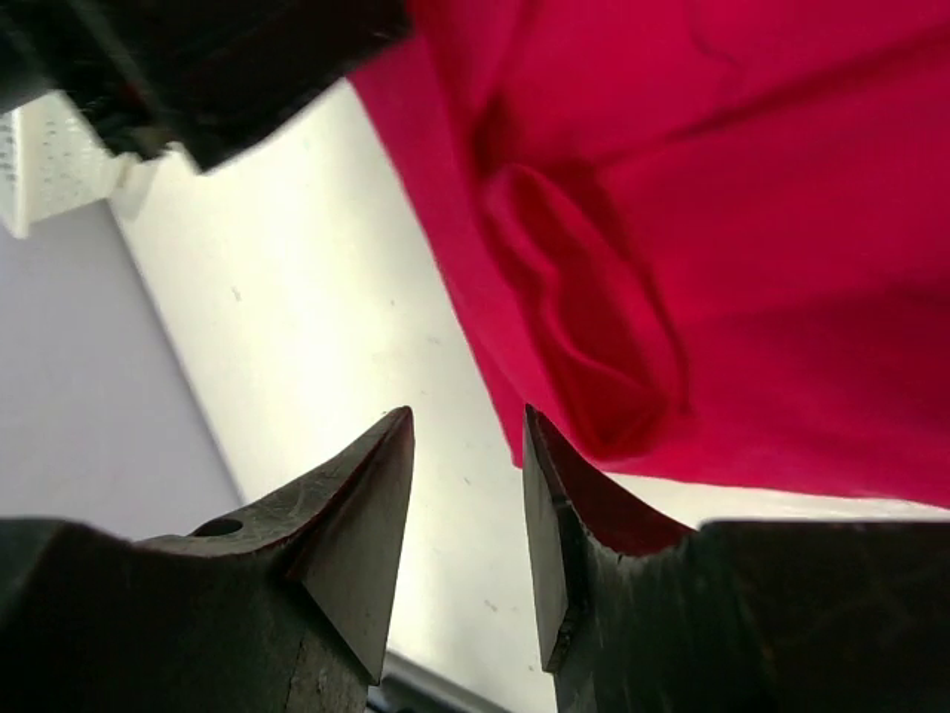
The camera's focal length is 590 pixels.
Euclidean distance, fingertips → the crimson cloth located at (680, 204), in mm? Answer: 85mm.
